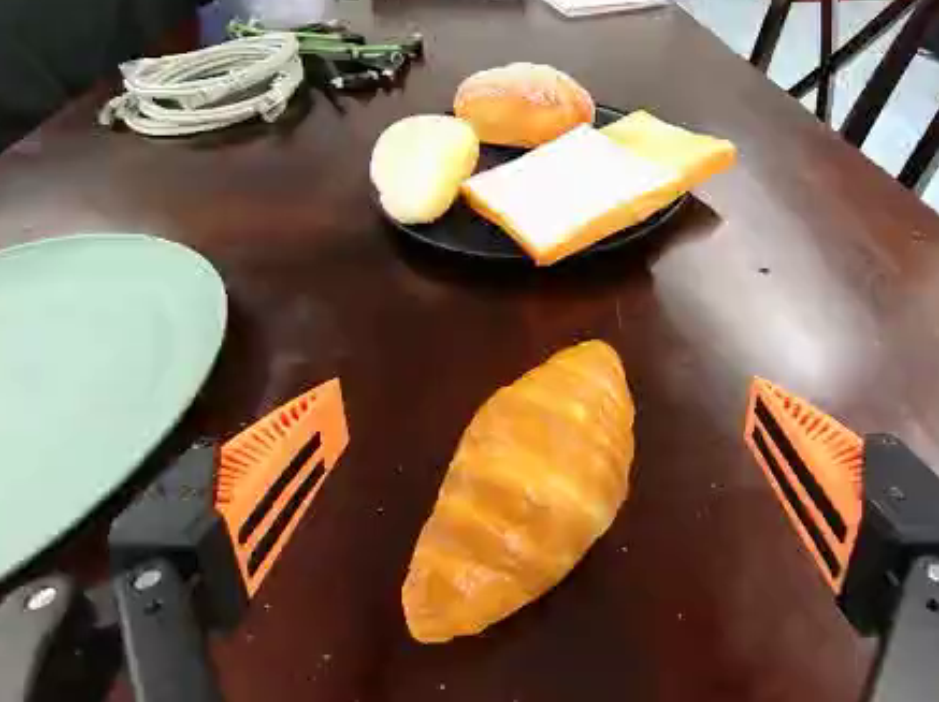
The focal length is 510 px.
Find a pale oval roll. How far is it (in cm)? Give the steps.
Position in the image: (422, 170)
Endpoints: (370, 169), (473, 169)
Size in the image = 473 - 370 = 103 px
Real size ≈ 7.3 cm
Depth = focal length × real size / size in the image = 510 × 7.3 / 103 = 36.1 cm
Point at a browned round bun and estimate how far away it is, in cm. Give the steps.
Position in the image: (525, 106)
Endpoints: (454, 106), (594, 106)
Size in the image = 594 - 454 = 140 px
Real size ≈ 12.1 cm
Depth = focal length × real size / size in the image = 510 × 12.1 / 140 = 44.1 cm
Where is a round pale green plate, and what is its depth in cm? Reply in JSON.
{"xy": [26, 400], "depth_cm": 25.6}
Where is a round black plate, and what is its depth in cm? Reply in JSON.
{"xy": [445, 239], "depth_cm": 34.9}
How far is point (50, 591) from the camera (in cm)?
10.0
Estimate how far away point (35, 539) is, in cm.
19.4
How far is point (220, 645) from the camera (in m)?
0.18
